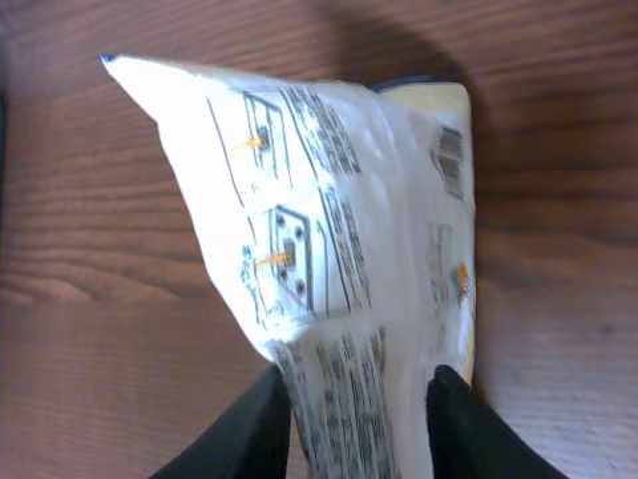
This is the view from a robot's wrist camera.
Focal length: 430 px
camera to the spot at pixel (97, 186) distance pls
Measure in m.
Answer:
0.288m from the camera.
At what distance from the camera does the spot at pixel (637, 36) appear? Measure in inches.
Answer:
I'd say 5.8in.
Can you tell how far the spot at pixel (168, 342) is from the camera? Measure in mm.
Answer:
Estimated at 253mm.
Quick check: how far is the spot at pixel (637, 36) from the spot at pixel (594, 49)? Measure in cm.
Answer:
About 1.4cm apart.
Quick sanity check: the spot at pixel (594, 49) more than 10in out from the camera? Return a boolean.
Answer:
False
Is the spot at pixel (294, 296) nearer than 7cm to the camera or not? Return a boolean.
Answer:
False
